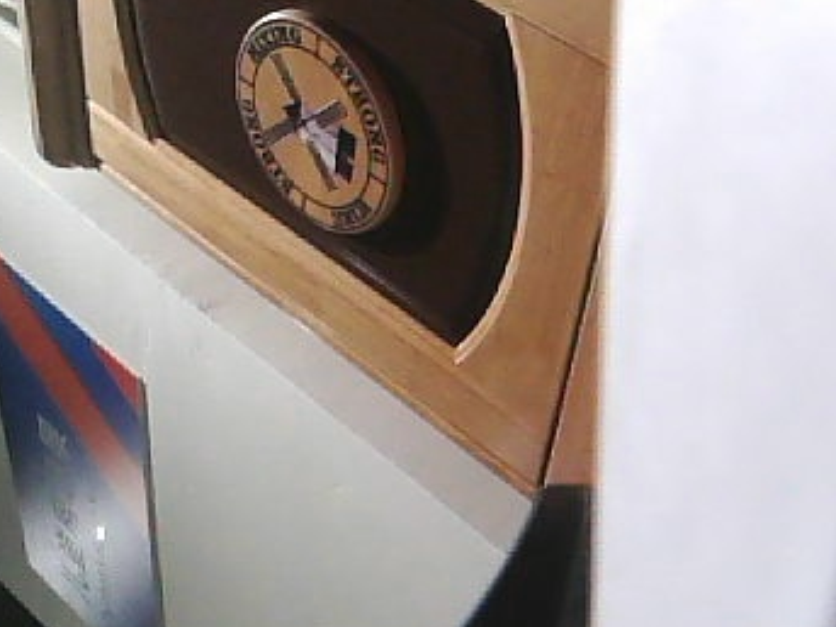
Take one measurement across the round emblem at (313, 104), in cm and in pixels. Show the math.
Actual size ≈ 16.9 cm
Opposite edges: (274, 12), (367, 229)
Size in pixels = √((367 - 274)² + (229 - 12)²) = 236 px
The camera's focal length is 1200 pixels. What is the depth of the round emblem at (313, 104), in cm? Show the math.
Distance from the camera = focal length · actual size / size in pixels = 1200 · 16.9 / 236 = 85.9 cm
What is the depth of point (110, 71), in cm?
107.4
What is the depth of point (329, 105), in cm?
87.5
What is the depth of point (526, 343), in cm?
88.6
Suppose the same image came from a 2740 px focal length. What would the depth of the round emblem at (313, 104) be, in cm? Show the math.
Distance from the camera = focal length · actual size / size in pixels = 2740 · 16.9 / 236 = 196.2 cm
